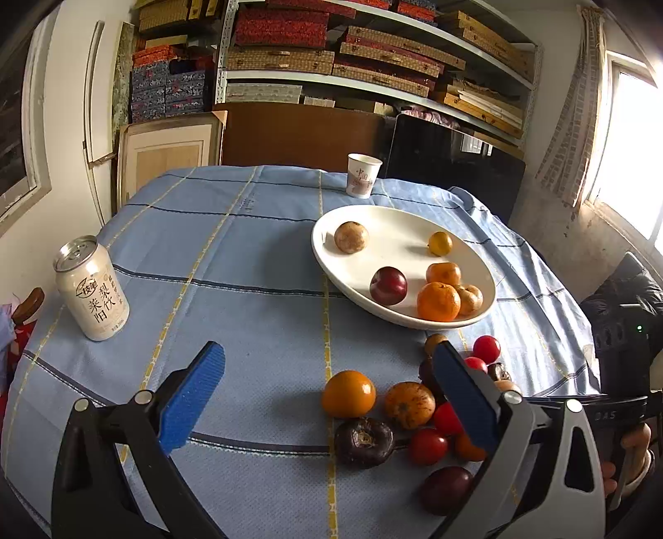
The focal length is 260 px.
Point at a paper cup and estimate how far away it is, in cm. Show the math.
Position in the image: (364, 174)
Endpoints: (347, 173), (376, 180)
Size in pixels = sqrt((376 - 347)**2 + (180 - 173)**2) = 30 px
True size ~ 6.2 cm
Depth = focal length * true size / size in pixels = 260 * 6.2 / 30 = 53.7 cm
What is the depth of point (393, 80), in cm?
102.6
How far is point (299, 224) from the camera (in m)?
0.40
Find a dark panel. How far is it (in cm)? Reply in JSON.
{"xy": [456, 165], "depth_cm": 122.3}
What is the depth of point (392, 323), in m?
0.27
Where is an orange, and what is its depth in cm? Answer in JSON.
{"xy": [348, 393], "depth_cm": 16.5}
